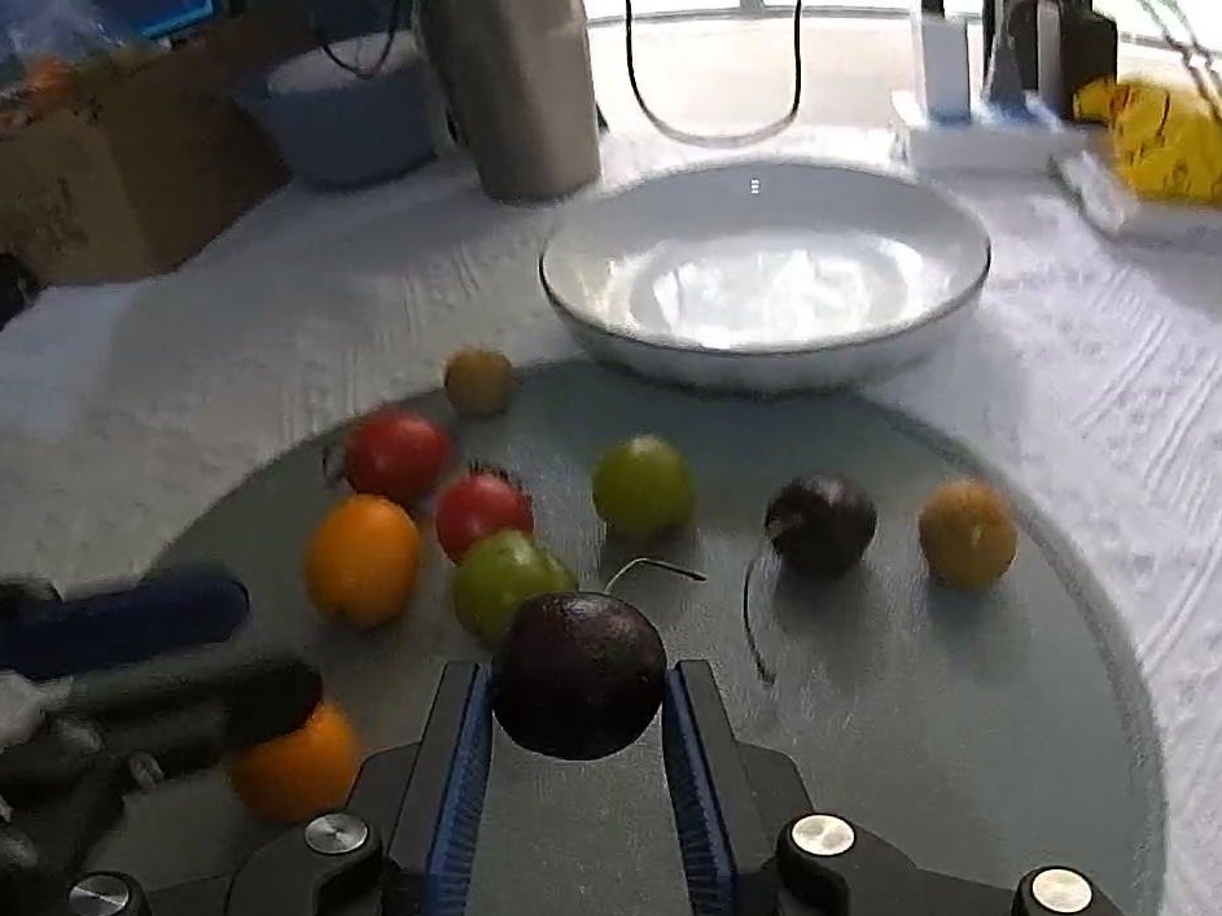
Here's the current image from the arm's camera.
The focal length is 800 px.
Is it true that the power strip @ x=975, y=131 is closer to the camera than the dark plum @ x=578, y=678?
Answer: no
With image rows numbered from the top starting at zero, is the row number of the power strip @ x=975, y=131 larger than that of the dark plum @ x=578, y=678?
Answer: no
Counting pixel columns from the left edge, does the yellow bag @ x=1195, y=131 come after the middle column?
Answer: yes
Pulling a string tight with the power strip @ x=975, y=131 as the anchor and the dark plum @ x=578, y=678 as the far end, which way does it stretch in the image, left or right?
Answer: left
